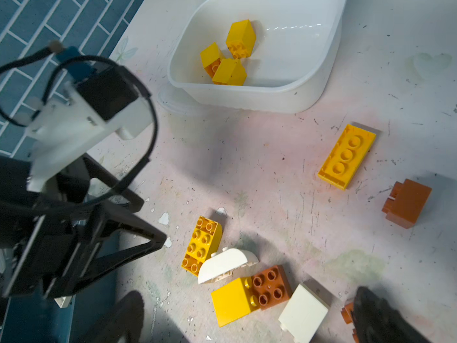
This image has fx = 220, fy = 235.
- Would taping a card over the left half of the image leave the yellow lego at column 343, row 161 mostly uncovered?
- yes
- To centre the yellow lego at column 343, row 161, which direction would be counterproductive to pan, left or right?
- left
